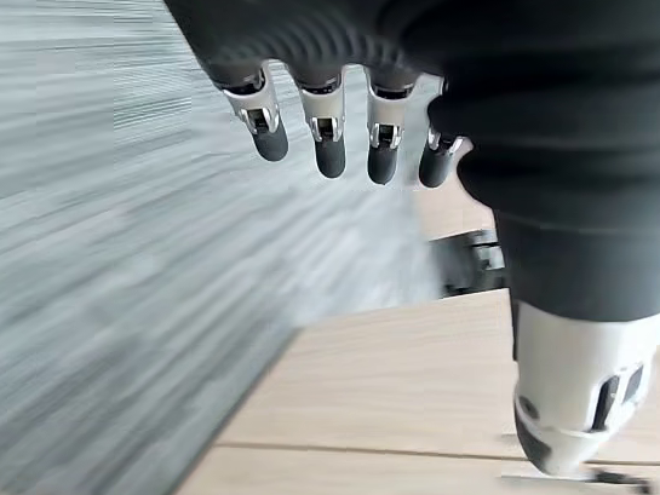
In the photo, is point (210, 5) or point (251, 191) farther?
point (251, 191)

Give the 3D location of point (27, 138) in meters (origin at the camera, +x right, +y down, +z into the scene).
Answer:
(-0.512, -0.183, 0.693)

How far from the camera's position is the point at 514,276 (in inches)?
2.83

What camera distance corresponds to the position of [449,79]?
0.063 metres

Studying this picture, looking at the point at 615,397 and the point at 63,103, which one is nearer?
the point at 615,397

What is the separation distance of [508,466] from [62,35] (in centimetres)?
106.8

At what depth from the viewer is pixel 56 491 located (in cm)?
59.0

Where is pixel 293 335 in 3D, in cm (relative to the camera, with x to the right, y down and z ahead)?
(-10.6, 26.1, 111.2)

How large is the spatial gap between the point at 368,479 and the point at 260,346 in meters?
0.528

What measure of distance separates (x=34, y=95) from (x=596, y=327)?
914mm

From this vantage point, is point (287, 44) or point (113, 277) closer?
point (287, 44)

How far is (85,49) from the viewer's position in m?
0.826

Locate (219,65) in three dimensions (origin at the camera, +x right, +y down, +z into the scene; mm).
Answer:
(-29, -48, 106)

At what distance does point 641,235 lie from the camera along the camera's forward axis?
5.4cm

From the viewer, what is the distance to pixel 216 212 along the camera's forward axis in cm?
98.8

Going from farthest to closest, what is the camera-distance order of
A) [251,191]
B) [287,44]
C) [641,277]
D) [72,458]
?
[251,191], [72,458], [287,44], [641,277]

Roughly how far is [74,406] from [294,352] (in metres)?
0.454

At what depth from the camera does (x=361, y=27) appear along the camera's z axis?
6.7cm

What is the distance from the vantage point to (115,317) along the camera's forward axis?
0.728 metres

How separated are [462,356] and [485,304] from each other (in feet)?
0.566

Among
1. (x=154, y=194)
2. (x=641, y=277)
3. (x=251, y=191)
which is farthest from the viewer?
(x=251, y=191)

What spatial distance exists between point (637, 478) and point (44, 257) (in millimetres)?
889

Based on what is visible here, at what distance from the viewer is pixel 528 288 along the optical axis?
0.069 metres
